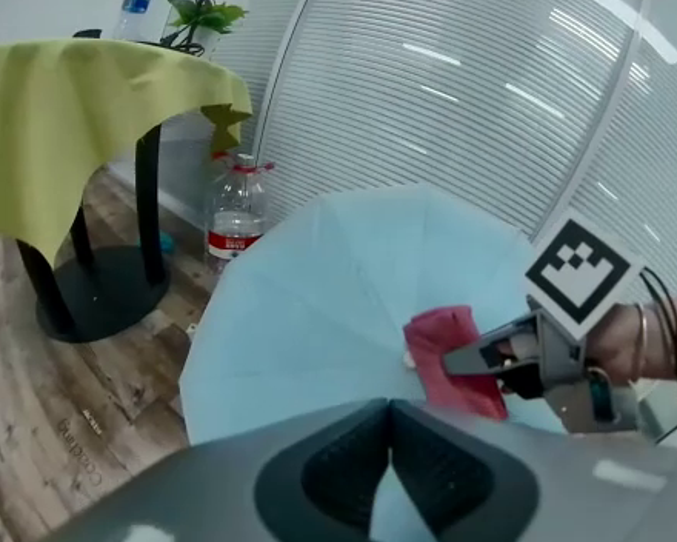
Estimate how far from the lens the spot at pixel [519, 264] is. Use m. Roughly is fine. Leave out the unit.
0.34

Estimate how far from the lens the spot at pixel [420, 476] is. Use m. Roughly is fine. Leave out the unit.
0.07

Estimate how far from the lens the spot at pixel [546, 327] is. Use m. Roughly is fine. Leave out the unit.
0.12

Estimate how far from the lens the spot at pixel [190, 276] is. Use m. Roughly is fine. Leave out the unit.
0.99

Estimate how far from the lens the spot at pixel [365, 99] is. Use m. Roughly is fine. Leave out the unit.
0.69

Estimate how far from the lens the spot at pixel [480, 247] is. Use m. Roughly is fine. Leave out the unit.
0.37

